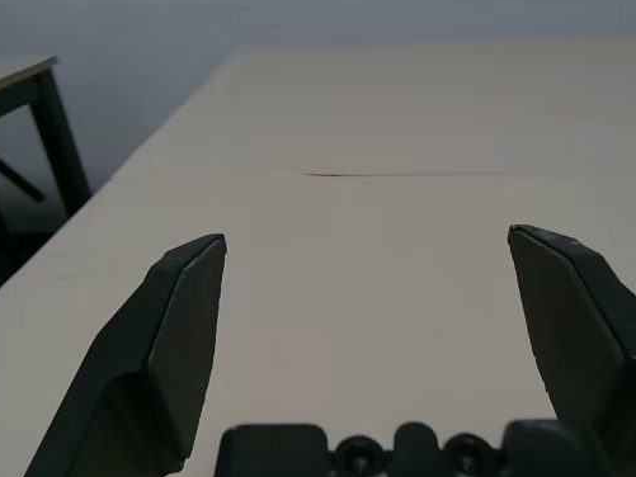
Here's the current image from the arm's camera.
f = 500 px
Tell me how far into the scene the point at (349, 184) sits, measured from the camera. Use centimeters.
43.3 centimeters
What's the z-distance of the point at (516, 467) from the camera in centimeters?
5.8 centimeters
For this image, is the camera closer to the point at (344, 46) or not, when compared with the point at (448, 310)?
no
Quick one: depth of the point at (47, 467) in centimeters?
6.5 centimeters
Tell me how far into the scene the point at (555, 133) sits, measured from the camera. Use centimeters.
49.8 centimeters
Looking at this photo, what's the depth of the point at (437, 64) in centimeters?
77.3 centimeters
